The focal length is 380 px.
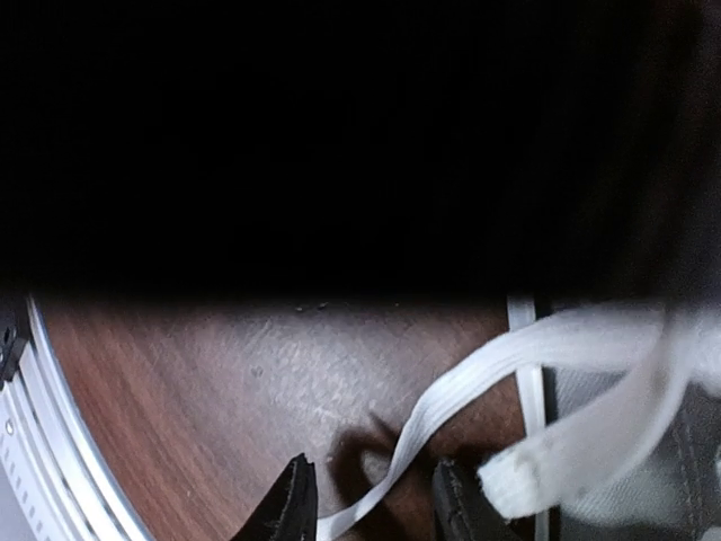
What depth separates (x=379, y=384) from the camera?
0.102 metres

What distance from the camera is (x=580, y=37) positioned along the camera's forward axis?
9.2 centimetres

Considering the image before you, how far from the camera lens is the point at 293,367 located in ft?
0.360

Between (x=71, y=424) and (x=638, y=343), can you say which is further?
(x=71, y=424)

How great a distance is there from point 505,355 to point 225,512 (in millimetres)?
108

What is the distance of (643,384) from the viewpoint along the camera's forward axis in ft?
0.257

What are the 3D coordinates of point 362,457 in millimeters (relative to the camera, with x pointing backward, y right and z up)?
(-100, -1, -54)

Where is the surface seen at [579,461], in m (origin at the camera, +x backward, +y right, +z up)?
(-0.081, 0.056, -0.051)

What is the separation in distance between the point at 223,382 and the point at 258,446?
0.94 inches

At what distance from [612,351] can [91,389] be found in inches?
7.83

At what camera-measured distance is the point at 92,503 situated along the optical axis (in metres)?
0.129

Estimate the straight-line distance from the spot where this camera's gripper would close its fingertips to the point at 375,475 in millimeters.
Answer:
7

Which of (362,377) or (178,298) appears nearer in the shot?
(362,377)

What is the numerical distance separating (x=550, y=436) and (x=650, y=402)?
2.9 centimetres

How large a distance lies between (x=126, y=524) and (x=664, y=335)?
0.215 m

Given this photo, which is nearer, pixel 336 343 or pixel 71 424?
pixel 336 343

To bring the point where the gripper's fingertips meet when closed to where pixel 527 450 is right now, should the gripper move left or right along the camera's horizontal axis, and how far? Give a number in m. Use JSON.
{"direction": "right", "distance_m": 0.040}

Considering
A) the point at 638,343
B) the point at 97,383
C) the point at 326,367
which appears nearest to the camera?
the point at 638,343

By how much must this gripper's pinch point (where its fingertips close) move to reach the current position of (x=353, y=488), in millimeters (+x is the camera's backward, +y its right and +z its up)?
(-7, -5, -10)

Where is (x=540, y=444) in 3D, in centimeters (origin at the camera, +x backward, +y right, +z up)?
(-8.5, 4.5, -4.6)

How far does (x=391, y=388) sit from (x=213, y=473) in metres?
0.073

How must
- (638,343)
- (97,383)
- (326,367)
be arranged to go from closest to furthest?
(638,343)
(326,367)
(97,383)

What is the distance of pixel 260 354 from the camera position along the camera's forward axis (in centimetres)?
11.4

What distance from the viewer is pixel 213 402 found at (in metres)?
0.116

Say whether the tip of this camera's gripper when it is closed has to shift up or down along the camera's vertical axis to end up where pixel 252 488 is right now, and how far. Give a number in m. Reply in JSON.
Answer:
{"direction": "down", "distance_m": 0.018}

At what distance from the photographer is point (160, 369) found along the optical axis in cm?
12.5

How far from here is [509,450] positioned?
0.290 feet
